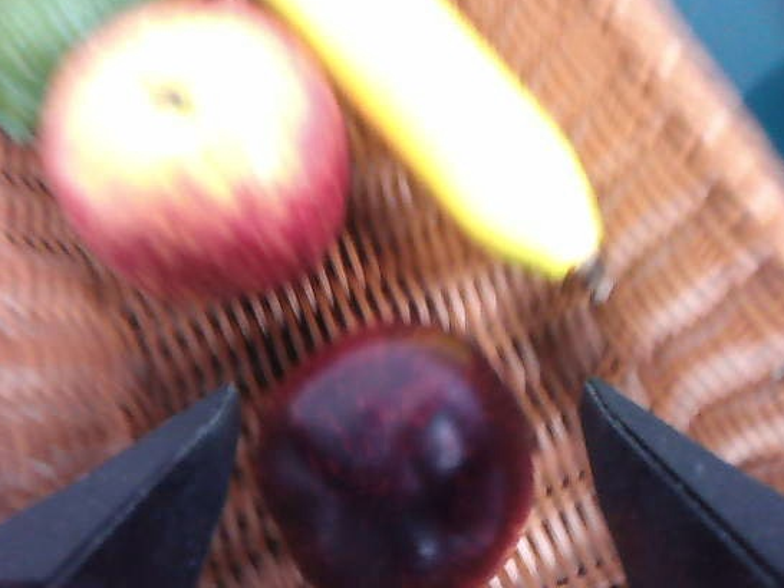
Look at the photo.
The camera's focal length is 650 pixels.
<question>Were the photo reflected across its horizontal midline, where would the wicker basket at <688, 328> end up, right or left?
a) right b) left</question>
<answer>a)</answer>
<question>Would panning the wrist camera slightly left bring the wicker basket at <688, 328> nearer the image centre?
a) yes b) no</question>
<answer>b)</answer>
